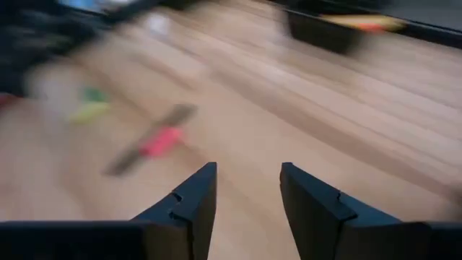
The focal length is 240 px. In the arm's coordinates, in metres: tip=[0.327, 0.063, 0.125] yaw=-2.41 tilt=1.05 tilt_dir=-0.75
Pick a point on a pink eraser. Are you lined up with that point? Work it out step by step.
Pink eraser: pixel (161, 143)
Going straight down, the gripper lands at: (265, 246)
Gap right in the image ≈ -0.122 m
Gap up in the image ≈ 0.126 m
Image right, in the arm's axes = (cos(yaw), sin(yaw)) = (cos(-2.41), sin(-2.41)) = (-0.744, -0.668)
Image up, in the arm's axes = (-sin(yaw), cos(yaw)) = (0.668, -0.744)
Move = gap right · image right + gap up · image up = -0.122 · (-0.744, -0.668) + 0.126 · (0.668, -0.744) = (0.175, -0.012) m
Target = tip + move = (0.327, 0.063) + (0.175, -0.012) = (0.502, 0.051) m
Length of the move = √(0.175² + (-0.012)²) = 0.175 m
Lined up (within 0.02 m)? 0.175 ≥ 0.02, so no
